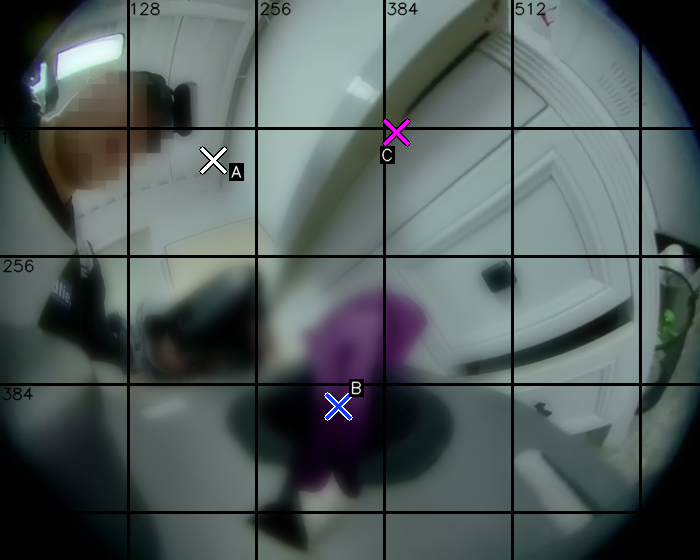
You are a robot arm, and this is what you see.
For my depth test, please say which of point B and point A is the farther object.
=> point A
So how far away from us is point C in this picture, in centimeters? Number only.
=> 15.3
